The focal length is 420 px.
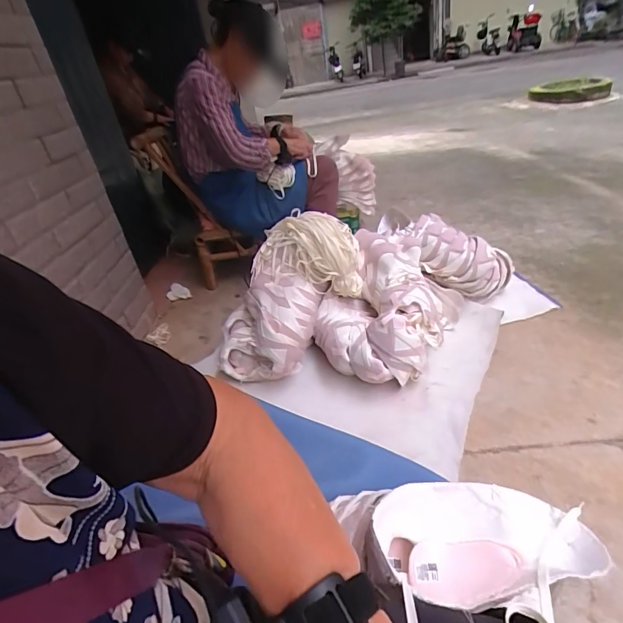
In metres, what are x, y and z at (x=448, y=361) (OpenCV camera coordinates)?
(0.368, 0.133, 1.112)

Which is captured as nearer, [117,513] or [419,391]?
[117,513]

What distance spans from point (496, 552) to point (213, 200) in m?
1.251

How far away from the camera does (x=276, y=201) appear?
1.415 metres

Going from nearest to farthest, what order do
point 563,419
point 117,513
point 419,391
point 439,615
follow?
point 117,513, point 439,615, point 563,419, point 419,391

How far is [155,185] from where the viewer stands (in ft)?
5.658

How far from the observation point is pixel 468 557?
446 millimetres

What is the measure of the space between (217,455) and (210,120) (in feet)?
3.883

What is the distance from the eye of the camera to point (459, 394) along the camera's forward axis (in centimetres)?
101.6

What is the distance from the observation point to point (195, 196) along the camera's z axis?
4.670ft

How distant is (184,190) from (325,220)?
587 mm

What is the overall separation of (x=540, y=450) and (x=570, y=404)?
16.9 centimetres

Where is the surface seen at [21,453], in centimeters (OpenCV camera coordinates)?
(-12.1, 5.9, 17.3)

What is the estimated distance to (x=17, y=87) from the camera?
0.904 metres

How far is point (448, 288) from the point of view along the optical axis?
1.291 metres

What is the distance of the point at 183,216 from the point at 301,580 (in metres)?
1.629

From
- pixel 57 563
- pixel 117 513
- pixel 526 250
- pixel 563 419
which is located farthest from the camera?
pixel 526 250

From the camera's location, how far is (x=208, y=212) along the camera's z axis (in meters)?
1.438

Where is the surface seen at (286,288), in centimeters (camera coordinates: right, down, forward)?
(-6.4, -5.9, 108.0)

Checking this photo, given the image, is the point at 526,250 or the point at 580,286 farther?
the point at 526,250

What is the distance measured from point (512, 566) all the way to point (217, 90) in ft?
4.336

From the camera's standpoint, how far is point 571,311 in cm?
127.8

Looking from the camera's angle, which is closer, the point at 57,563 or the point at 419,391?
the point at 57,563
